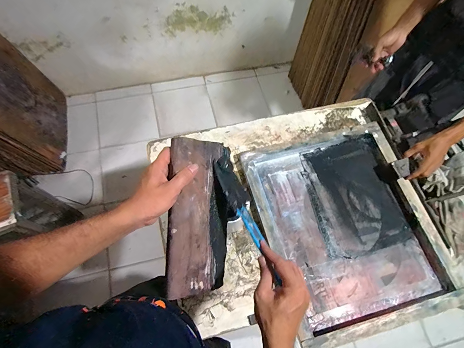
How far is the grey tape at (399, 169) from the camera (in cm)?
73.4
